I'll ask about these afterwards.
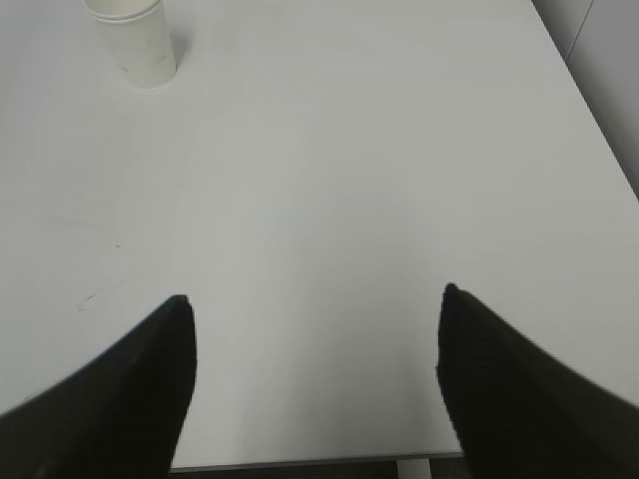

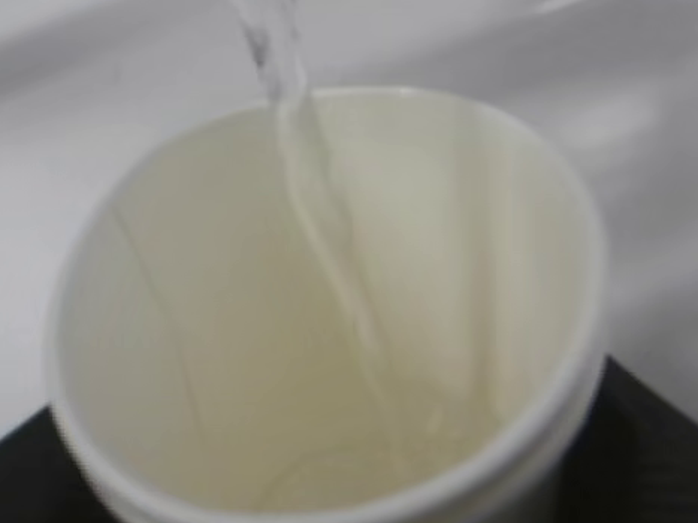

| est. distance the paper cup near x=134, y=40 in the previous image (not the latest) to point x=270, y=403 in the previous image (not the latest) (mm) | 347 |
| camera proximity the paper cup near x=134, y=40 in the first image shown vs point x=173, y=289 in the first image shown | point x=173, y=289 in the first image shown |
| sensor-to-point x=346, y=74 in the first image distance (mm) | 513 |
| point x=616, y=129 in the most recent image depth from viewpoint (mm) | 245 |
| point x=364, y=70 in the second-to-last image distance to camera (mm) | 516 |
